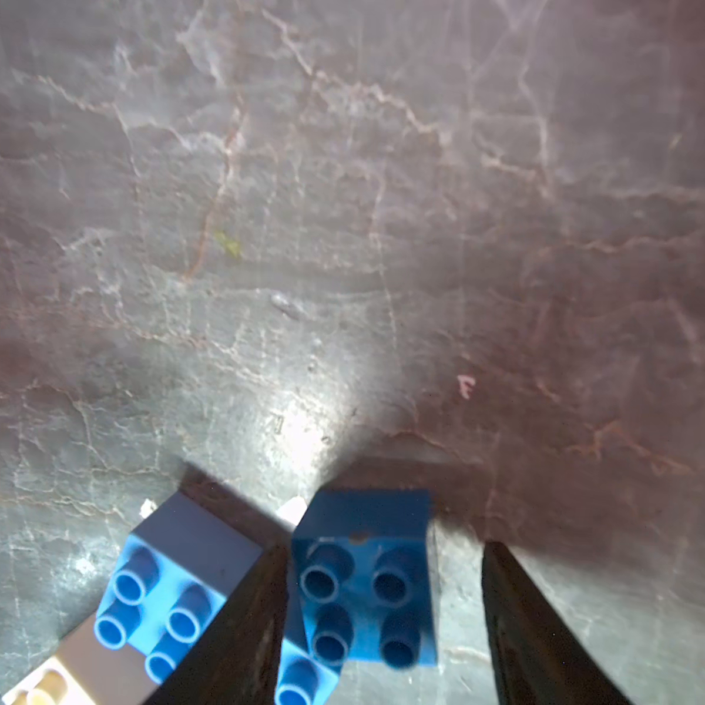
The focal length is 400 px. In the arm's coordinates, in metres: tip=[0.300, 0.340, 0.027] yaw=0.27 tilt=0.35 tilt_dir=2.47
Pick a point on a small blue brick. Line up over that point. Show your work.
Small blue brick: pixel (365, 581)
Going straight down, the gripper lands at: (381, 571)
Gap right in the image ≈ -0.003 m
Gap up in the image ≈ 0.001 m
Image right, in the arm's axes = (cos(yaw), sin(yaw)) = (cos(0.27), sin(0.27)) = (0.964, 0.267)
Image up, in the arm's axes = (-sin(yaw), cos(yaw)) = (-0.267, 0.964)
Move = gap right · image right + gap up · image up = -0.003 · (0.964, 0.267) + 0.001 · (-0.267, 0.964) = (-0.003, 0.000) m
Target = tip + move = (0.300, 0.340) + (-0.003, 0.000) = (0.297, 0.340) m
Distance to move = √((-0.003)² + 0.000²) = 0.003 m
Lined up before the move (within 0.02 m)? 0.003 < 0.02, so yes
